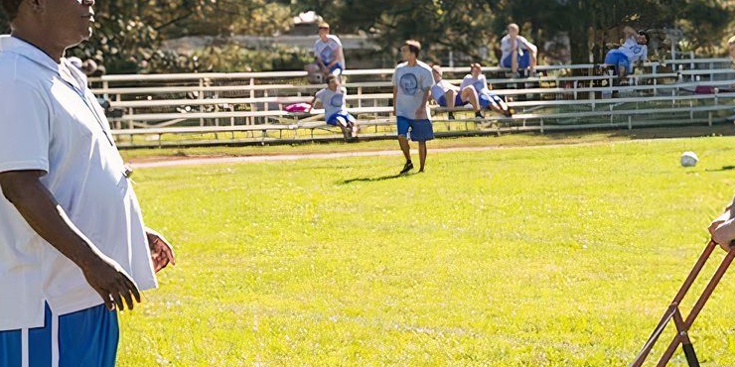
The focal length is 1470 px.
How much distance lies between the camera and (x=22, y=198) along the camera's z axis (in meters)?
3.91

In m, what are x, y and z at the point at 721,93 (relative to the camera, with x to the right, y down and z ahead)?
(7.81, -1.99, 31.92)

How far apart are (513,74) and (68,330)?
27869mm

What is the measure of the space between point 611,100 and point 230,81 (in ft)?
31.8

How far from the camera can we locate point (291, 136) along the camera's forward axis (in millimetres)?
28607

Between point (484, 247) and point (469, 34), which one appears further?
point (469, 34)

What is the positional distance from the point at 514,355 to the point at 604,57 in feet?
94.0

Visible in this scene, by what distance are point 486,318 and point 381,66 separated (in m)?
33.9

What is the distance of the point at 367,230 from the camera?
1372cm

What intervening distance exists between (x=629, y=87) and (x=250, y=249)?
68.5 ft

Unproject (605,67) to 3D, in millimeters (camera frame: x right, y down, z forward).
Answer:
(5424, -2648, 33238)

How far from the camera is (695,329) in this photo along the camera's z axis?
840 centimetres

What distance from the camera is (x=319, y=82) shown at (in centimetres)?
3039

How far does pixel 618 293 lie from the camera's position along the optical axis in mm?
9891

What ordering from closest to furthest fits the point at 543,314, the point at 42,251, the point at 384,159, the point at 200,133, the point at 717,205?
the point at 42,251, the point at 543,314, the point at 717,205, the point at 384,159, the point at 200,133

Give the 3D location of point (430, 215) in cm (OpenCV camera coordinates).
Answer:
(63, 32, 1472)

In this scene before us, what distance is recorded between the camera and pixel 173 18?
40.9 meters

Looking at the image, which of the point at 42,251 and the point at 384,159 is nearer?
the point at 42,251

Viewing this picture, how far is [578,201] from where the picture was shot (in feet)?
51.1

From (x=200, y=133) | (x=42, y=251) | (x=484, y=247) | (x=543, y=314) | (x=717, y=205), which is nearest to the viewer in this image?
(x=42, y=251)

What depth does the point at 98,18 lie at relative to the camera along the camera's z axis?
124ft

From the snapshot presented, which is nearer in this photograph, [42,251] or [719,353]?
[42,251]

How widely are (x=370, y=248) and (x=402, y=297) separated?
2.52 metres
